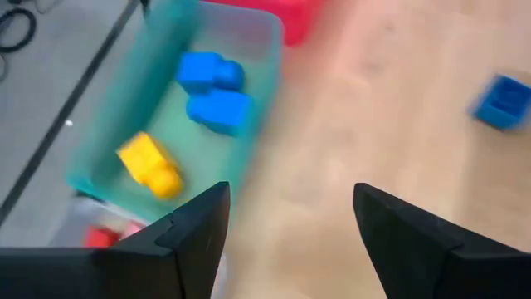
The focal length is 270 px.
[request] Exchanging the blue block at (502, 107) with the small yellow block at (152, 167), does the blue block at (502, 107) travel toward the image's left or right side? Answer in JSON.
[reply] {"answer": "left"}
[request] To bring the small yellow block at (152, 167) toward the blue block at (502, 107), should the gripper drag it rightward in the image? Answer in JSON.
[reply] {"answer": "yes"}
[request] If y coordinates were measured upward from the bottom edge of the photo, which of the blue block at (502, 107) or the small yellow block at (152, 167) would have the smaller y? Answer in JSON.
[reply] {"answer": "the small yellow block"}
